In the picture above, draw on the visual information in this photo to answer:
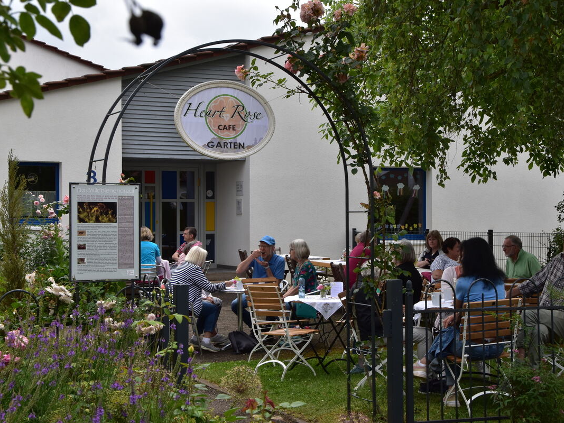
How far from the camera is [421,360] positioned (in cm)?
627

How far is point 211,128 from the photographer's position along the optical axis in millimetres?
11938

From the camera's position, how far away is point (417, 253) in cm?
1717

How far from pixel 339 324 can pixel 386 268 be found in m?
3.05

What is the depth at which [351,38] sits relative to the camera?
5390 mm

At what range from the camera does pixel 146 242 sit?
34.1 ft

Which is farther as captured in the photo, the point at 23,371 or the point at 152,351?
the point at 152,351

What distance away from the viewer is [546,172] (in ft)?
39.0

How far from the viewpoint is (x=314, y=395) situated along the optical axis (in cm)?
645

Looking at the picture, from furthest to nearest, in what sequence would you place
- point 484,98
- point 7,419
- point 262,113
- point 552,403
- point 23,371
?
point 262,113 > point 484,98 > point 552,403 > point 23,371 > point 7,419

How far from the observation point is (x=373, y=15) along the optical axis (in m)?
8.94

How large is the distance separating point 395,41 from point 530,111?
2094 millimetres

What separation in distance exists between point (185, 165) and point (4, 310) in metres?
11.1

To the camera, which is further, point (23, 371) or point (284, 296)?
point (284, 296)

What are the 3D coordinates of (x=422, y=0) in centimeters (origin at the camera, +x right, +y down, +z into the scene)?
(168, -253, 837)

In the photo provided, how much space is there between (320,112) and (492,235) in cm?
500

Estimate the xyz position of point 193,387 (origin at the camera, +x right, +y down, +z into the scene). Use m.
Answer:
(-0.57, 1.13, 4.46)

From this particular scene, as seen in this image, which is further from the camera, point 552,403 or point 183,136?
point 183,136

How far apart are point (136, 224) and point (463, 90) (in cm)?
515

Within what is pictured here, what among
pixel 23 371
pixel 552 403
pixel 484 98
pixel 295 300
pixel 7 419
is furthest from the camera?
pixel 484 98

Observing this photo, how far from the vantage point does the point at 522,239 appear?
18.2 m

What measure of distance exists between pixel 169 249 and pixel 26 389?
1346 centimetres

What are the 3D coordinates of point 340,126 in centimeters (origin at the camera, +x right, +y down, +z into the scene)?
(47, -69, 566)
